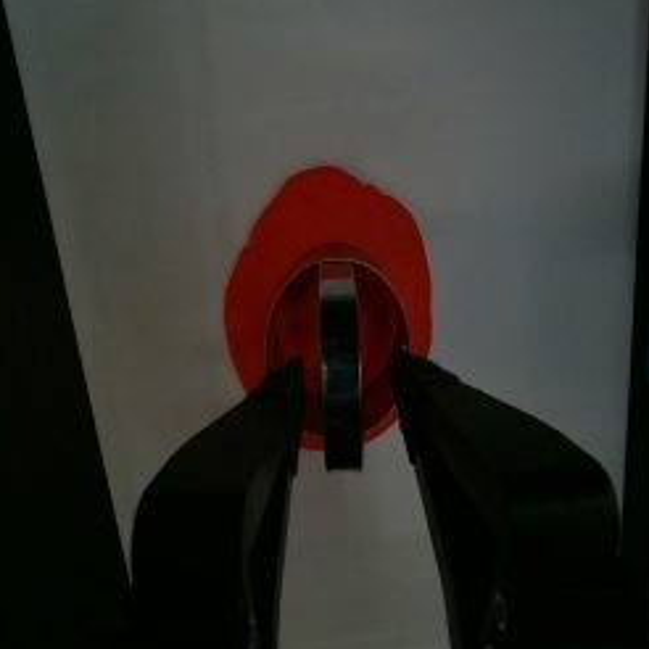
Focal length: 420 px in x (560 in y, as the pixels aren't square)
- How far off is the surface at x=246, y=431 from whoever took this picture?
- 95 mm
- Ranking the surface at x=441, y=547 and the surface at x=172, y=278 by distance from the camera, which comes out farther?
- The surface at x=172, y=278
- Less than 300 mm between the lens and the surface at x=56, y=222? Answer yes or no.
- Yes
